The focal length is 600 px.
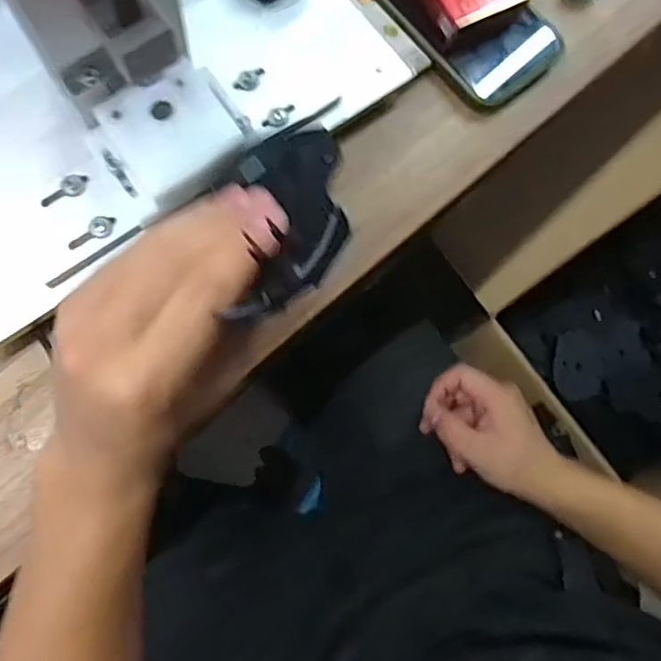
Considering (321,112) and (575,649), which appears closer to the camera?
(321,112)

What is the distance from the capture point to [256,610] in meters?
0.540

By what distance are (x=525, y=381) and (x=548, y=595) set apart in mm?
335

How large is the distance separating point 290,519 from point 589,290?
690 millimetres

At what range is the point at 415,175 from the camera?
0.386m

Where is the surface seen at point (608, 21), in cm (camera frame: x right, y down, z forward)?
(19.5, -22.1, 41.4)

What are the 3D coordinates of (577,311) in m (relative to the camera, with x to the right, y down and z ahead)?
(0.407, -0.040, 1.033)

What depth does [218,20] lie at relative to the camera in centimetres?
35.2

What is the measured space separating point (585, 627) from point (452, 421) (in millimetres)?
158

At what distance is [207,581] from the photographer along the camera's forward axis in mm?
546

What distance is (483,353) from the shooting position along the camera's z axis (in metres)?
0.766

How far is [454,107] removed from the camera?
39.7 cm

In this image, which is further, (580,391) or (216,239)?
(580,391)

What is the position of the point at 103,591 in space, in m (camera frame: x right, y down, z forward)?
(-0.100, 0.111, 0.269)

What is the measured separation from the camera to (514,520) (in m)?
0.519

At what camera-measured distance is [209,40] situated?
0.348 metres

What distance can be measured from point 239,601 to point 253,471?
1.477ft

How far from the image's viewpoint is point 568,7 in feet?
1.356

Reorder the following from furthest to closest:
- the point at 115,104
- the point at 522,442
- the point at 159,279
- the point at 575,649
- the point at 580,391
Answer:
the point at 580,391 → the point at 522,442 → the point at 575,649 → the point at 115,104 → the point at 159,279

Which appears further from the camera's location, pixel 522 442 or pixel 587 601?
pixel 522 442

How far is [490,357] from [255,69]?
521mm

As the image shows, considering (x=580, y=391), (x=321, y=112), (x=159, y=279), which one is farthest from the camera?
(x=580, y=391)

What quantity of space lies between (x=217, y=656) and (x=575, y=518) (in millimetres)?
310
